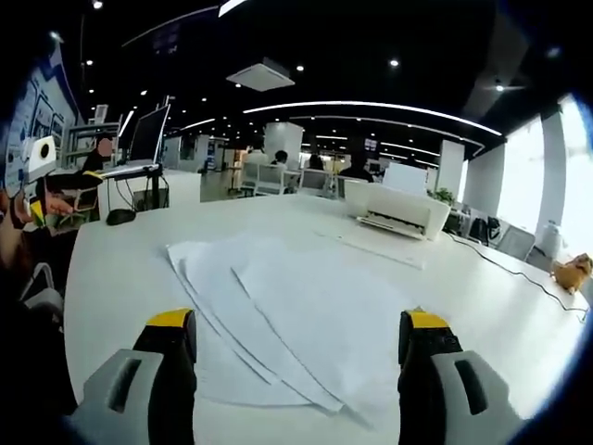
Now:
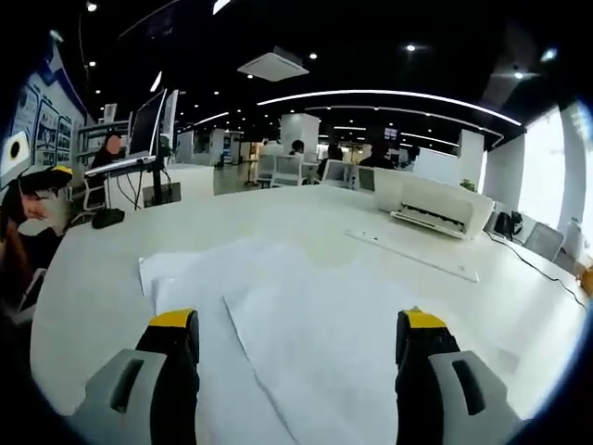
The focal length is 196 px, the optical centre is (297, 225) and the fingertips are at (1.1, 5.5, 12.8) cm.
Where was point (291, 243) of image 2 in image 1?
[275, 239]
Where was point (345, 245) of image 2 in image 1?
[316, 241]
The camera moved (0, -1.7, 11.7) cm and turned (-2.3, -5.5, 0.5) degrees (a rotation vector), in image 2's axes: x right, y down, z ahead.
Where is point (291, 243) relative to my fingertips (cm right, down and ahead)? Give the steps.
Same point in image 1: (275, 239)
Lens distortion: small
With the camera's turn undone = (275, 239) rotated by (2.3, 5.5, -0.5) degrees = (294, 231)
Parallax in y = 231 - 243 = -12 px
Pixels from centre = 231 - 225 = 6 px
Depth = (focal length * move down - pixels from centre * move ahead) / parallax = (196 * (-1.7) - 6 * 11.7) / (-12) = (-333.2 - 70.2) / (-12) = -403.4 / (-12) = 33.6 cm
Right of the camera = (x - centre x) * depth / focal length = (291 - 297) * 33.6 / 196 = -1.0 cm
Down from the camera = (y - centre y) * depth / focal length = (243 - 225) * 33.6 / 196 = 3.1 cm
Offset = (right, down, depth) - fingertips = (-1.0, 3.1, 33.6) - (1.1, 5.5, 12.8) = (-2.1, -2.4, 20.8) cm
If I closed now, would that point be between the fingertips? no
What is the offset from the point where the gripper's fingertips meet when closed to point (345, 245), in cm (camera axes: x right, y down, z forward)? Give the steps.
Same point in image 1: (316, 241)
Lens distortion: small
With the camera's turn undone = (316, 241) rotated by (2.3, 5.5, -0.5) degrees = (335, 233)
Parallax in y = 233 - 245 = -12 px
Pixels from centre = 233 - 225 = 8 px
Depth = (focal length * move down - pixels from centre * move ahead) / parallax = (196 * (-1.7) - 8 * 11.7) / (-12) = (-333.2 - 93.6) / (-12) = -426.8 / (-12) = 35.6 cm
Right of the camera: about 9.0 cm
Down from the camera: about 3.7 cm
Offset = (right, down, depth) - fingertips = (9.0, 3.7, 35.6) - (1.1, 5.5, 12.8) = (7.9, -1.8, 22.8) cm
If I closed now, would that point be between the fingertips? no
